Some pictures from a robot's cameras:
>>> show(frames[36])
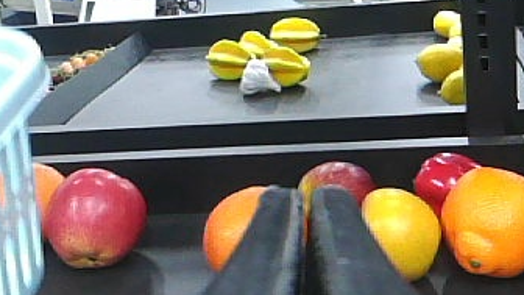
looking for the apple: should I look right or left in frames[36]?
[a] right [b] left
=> [b]
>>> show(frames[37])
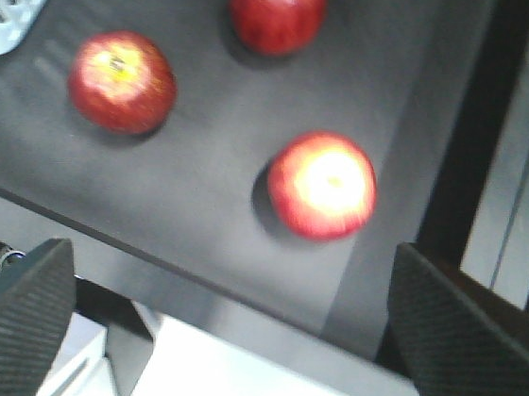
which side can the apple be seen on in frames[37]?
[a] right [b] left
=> [b]
